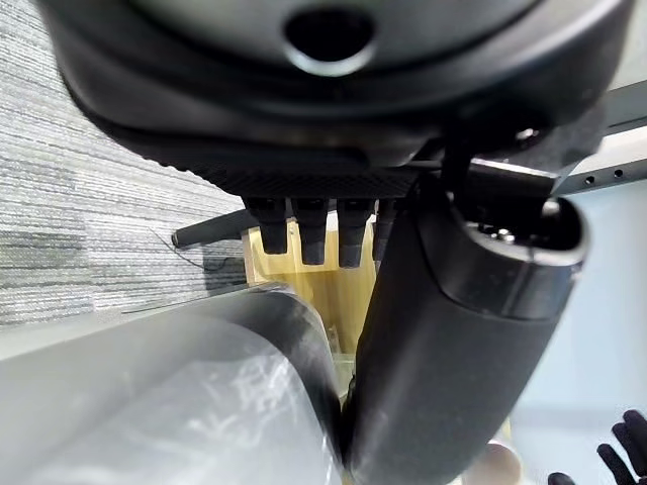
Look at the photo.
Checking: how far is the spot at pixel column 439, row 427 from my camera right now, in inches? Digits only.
2.8
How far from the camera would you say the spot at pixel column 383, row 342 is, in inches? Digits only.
2.8
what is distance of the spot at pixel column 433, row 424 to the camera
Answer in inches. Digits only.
2.8
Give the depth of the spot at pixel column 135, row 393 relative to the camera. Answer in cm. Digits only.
5.9
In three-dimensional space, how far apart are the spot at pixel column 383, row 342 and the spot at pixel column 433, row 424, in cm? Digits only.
2.3
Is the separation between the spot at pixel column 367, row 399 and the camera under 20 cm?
Yes.
